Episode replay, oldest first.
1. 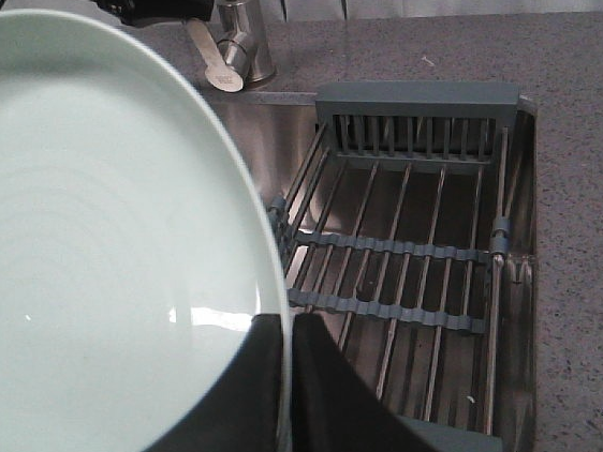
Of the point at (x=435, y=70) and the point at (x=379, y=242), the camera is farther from the point at (x=435, y=70).
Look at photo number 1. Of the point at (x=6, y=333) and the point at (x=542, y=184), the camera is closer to the point at (x=6, y=333).
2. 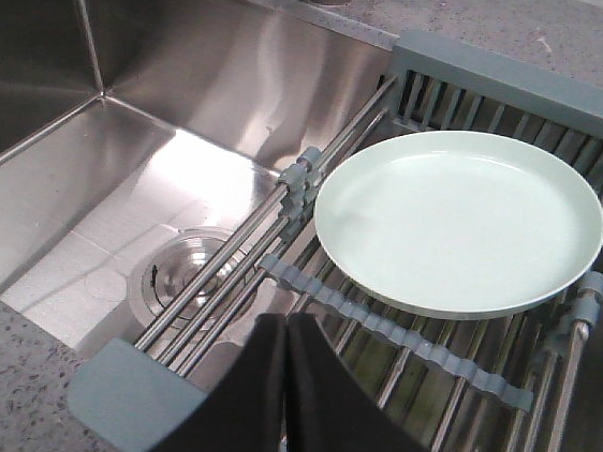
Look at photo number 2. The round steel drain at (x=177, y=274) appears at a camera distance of 19.1 inches.
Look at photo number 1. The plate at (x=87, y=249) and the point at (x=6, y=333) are 1.5 inches apart.
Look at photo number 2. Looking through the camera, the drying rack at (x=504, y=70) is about 15.1 inches away.
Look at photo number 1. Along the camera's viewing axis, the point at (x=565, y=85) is 19.4 inches out.
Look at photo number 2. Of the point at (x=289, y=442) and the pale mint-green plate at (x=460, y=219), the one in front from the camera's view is the point at (x=289, y=442).
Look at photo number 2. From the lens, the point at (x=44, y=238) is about 19.8 inches away.
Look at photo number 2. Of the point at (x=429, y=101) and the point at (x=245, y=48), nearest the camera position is the point at (x=429, y=101).
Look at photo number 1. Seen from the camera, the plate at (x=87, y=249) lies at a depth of 6.2 inches.
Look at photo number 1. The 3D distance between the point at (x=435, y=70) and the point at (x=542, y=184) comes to 8.3 inches.
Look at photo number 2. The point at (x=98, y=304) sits 18.2 inches from the camera.
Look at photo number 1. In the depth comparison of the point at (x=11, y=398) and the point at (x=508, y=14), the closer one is the point at (x=11, y=398).
